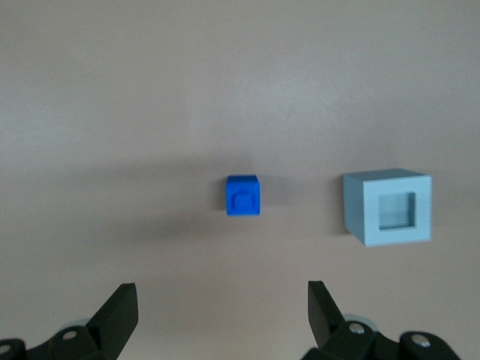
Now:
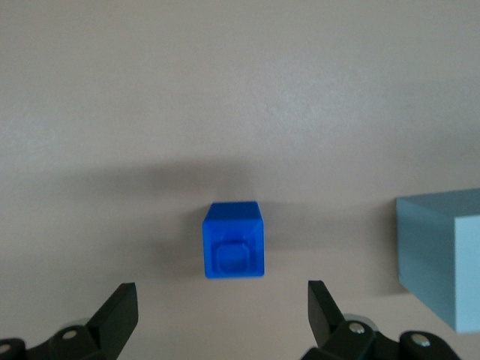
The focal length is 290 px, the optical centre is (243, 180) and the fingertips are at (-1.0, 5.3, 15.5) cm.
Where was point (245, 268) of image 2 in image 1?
[249, 209]
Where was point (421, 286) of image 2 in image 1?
[354, 226]
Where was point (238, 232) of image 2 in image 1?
[245, 188]
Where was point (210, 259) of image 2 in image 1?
[230, 202]
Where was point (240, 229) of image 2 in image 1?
[247, 187]
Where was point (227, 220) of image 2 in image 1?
[240, 182]
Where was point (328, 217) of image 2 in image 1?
[300, 185]
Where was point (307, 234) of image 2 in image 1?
[286, 195]
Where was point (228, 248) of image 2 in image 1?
[240, 197]
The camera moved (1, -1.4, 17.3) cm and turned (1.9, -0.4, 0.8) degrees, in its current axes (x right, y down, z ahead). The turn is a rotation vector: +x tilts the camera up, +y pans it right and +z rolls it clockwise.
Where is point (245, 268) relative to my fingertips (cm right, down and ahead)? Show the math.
Same point in image 1: (249, 209)
Lens distortion: small
Corrected for the turn = (249, 209) rotated by (-1.9, 0.4, -0.8) degrees = (252, 219)
Shift in y = 219 - 268 = -49 px
Pixels from centre = 219 - 180 = 39 px
Depth = (focal length * move down - pixels from centre * move ahead) / shift = (290 * (-1.4) - 39 * 17.3) / (-49) = (-406 - 674.7) / (-49) = -1080.7 / (-49) = 22.1 cm
Right of the camera = (x - centre x) * depth / focal length = (245 - 243) * 22.1 / 290 = 0.2 cm
Down from the camera = (y - centre y) * depth / focal length = (268 - 180) * 22.1 / 290 = 6.7 cm
Offset = (right, down, depth) - fingertips = (0.2, 6.7, 22.1) - (-1.0, 5.3, 15.5) = (1.2, 1.4, 6.6) cm
Between the fingers? no
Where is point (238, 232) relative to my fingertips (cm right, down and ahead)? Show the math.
Same point in image 1: (245, 188)
Lens distortion: small
Corrected for the turn = (245, 188) rotated by (-1.9, 0.4, -0.8) degrees = (247, 198)
Shift in y = 198 - 232 = -34 px
Pixels from centre = 198 - 180 = 18 px
Depth = (focal length * move down - pixels from centre * move ahead) / shift = (290 * (-1.4) - 18 * 17.3) / (-34) = (-406 - 311.4) / (-34) = -717.4 / (-34) = 21.1 cm
Right of the camera = (x - centre x) * depth / focal length = (238 - 243) * 21.1 / 290 = -0.4 cm
Down from the camera = (y - centre y) * depth / focal length = (232 - 180) * 21.1 / 290 = 3.8 cm
Offset = (right, down, depth) - fingertips = (-0.4, 3.8, 21.1) - (-1.0, 5.3, 15.5) = (0.6, -1.5, 5.6) cm
Between the fingers? no
